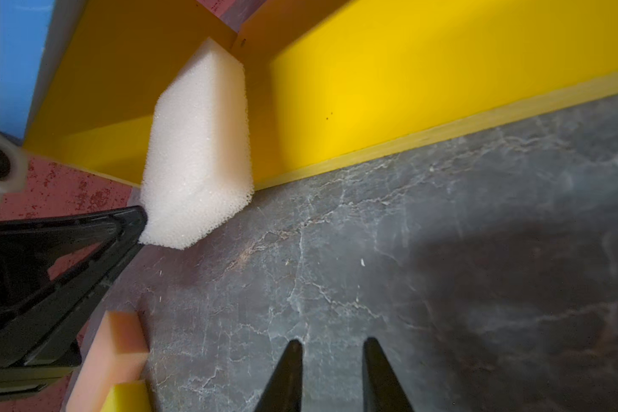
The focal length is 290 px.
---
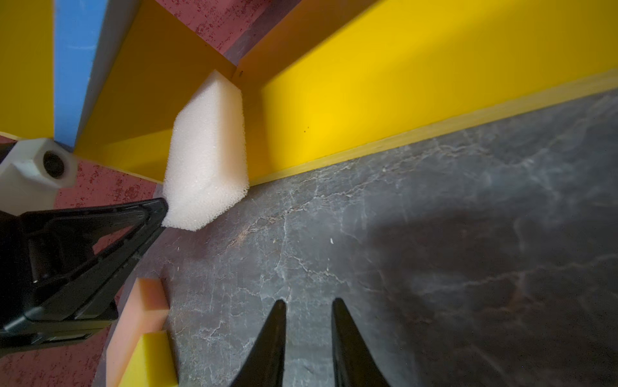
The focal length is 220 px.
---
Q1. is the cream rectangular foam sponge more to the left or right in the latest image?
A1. left

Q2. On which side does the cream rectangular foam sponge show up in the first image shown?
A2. left

